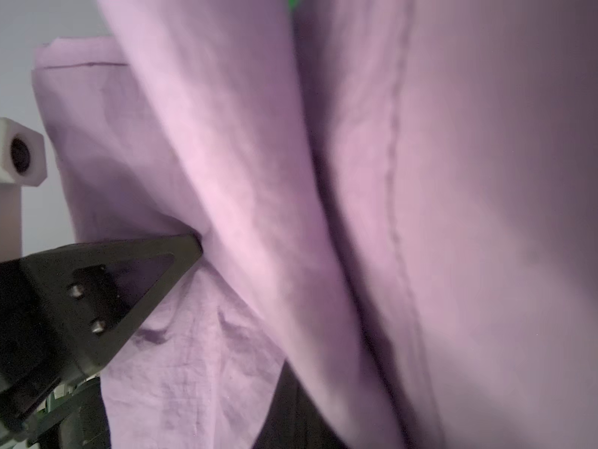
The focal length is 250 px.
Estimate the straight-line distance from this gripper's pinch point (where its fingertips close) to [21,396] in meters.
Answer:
0.13

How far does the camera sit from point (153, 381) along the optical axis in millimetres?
158

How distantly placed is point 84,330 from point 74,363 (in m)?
0.02

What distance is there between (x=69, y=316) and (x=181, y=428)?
89 mm

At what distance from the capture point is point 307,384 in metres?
0.07

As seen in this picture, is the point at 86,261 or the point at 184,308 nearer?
the point at 86,261

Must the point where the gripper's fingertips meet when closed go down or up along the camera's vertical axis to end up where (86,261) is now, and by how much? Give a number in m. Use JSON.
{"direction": "up", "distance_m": 0.031}

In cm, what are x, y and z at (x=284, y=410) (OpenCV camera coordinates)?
(-0.4, 4.4, 6.5)

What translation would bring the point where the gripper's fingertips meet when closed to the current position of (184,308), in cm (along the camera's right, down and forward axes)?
(-7.5, 0.1, 6.8)

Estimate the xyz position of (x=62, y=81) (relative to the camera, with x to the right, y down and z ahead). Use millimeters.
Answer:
(-120, -67, 126)

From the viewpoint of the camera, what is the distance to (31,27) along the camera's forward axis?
286mm

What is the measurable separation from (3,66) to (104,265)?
33.6 cm

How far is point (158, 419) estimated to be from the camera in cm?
15.7

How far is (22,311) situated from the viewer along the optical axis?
11.9 centimetres

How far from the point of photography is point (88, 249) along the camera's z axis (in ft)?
0.44

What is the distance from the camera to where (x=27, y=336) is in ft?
0.39

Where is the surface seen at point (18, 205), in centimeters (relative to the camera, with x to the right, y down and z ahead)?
(-15.1, -0.9, 13.5)

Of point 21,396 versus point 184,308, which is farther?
point 184,308

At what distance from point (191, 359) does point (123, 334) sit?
0.04 meters

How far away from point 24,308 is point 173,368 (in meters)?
0.08

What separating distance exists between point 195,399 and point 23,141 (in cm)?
16.3

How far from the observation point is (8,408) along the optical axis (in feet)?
0.36

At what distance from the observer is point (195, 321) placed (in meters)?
0.16
